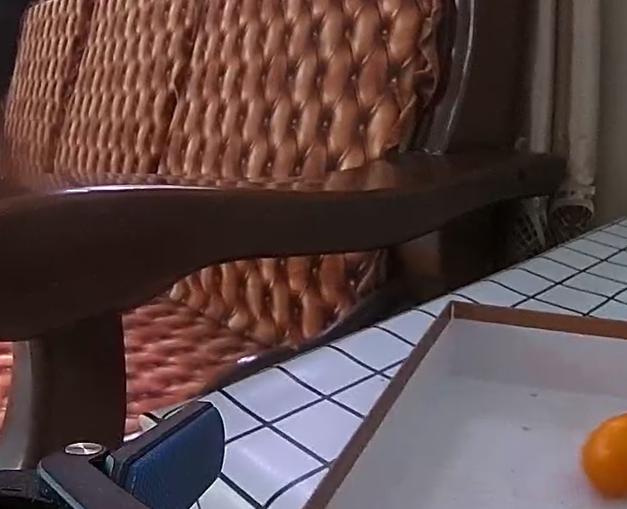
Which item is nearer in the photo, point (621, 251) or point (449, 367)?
point (449, 367)

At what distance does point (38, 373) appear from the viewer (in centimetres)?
38.9

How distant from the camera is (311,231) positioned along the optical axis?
469 millimetres

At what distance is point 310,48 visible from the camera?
76.3cm

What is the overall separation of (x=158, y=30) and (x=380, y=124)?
585 millimetres

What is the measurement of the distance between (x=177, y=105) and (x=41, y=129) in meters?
0.648

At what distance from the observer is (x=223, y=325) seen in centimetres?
85.9

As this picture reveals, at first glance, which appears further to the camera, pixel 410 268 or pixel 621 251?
pixel 410 268

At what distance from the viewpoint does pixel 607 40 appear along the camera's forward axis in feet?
2.244

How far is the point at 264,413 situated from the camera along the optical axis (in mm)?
345

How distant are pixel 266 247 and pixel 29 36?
5.077 ft

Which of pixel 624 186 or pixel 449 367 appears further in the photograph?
pixel 624 186

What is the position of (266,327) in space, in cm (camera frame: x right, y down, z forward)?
(-5.8, 8.7, 79.9)

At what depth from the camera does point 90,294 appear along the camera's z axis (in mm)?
367

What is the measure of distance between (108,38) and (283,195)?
97.2 cm

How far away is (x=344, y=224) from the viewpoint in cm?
49.0

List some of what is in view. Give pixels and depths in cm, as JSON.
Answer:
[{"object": "armrest", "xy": [196, 229], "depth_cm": 40.2}]

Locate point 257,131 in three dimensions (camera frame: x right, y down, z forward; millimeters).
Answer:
(-73, -151, 823)
